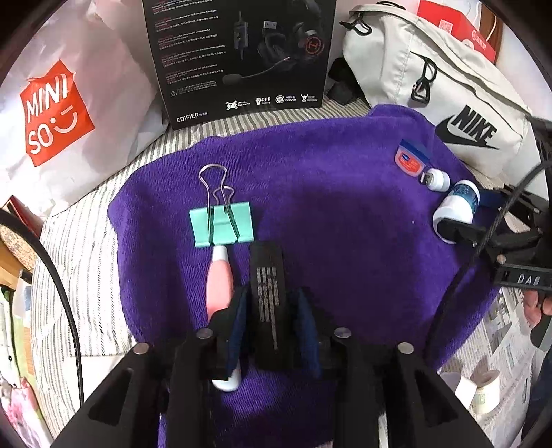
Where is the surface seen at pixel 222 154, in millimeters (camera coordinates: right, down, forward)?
(-40, -68, 157)

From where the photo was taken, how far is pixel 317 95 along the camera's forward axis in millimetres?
240

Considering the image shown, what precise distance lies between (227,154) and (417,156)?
0.594 ft

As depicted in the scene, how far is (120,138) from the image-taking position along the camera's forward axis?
0.162 m

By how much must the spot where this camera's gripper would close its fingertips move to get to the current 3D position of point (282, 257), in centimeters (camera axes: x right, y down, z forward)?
(0.7, -2.2, 0.9)

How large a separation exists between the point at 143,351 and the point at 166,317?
0.155ft

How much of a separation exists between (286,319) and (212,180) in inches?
4.71

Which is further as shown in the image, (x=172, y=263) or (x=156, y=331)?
(x=172, y=263)

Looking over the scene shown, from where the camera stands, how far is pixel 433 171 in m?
0.163

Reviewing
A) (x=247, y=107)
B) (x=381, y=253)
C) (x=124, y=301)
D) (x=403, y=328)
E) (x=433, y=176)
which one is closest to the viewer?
(x=124, y=301)

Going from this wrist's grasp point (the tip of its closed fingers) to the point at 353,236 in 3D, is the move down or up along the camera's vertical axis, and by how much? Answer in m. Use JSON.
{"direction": "up", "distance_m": 0.037}

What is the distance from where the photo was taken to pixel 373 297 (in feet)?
0.412

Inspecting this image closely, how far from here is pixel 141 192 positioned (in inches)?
5.34

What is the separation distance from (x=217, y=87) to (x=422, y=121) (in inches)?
9.99

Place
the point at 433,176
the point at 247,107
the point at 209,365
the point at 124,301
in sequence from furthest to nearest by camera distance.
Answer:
the point at 247,107
the point at 433,176
the point at 124,301
the point at 209,365

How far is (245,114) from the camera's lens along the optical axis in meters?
0.241

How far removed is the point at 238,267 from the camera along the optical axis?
0.447ft

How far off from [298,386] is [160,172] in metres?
0.178

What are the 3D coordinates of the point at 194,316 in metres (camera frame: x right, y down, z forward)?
(-0.049, 0.048, 0.120)

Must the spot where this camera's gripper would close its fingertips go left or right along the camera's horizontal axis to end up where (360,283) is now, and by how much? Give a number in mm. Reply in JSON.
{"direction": "right", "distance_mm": 59}

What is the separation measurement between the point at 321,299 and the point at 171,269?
10.0 centimetres

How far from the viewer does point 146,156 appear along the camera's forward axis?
0.674 ft

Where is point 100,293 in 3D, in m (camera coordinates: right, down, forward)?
(-0.143, 0.045, 0.129)

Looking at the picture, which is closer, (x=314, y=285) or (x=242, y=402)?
(x=242, y=402)

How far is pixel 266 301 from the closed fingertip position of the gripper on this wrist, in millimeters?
16

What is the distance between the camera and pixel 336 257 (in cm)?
14.0

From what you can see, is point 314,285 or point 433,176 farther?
point 433,176
